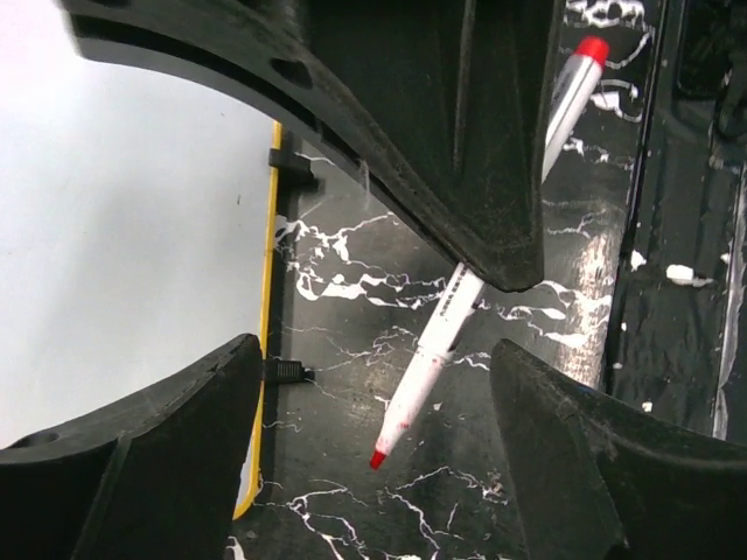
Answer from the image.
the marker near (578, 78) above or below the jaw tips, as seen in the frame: Above.
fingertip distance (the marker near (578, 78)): 9.5 cm.
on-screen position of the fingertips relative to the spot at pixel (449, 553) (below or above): Above.
